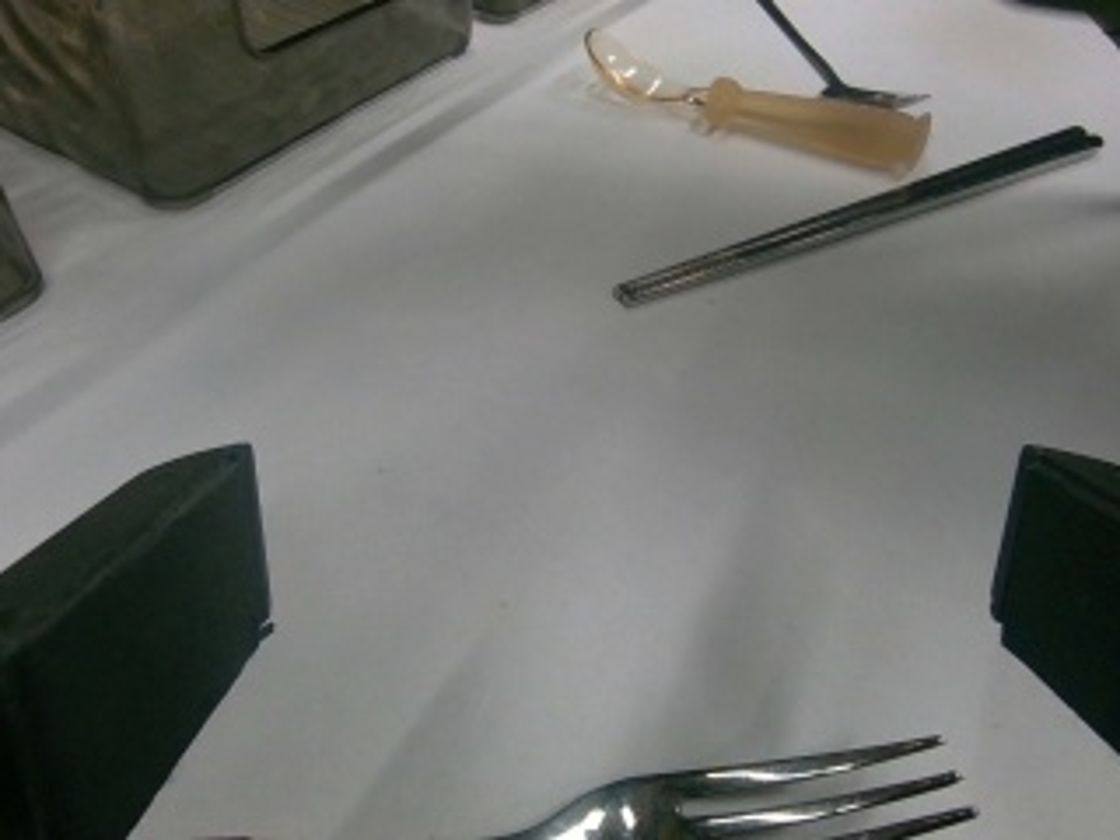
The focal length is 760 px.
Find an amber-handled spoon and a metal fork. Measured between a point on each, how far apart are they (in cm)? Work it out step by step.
Amber-handled spoon: pixel (862, 134), depth ≈ 26.5 cm
Metal fork: pixel (645, 806), depth ≈ 11.9 cm
Offset in the image plane ≈ 18.7 cm
Depth offset = 26.5 - 11.9 = 14.6 cm
Total distance = √(offset in the image plane² + depth offset²) = √(18.7² + 14.6²) = 23.7 cm
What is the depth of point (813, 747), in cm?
13.1
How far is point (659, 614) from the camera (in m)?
0.14
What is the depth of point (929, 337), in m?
0.21
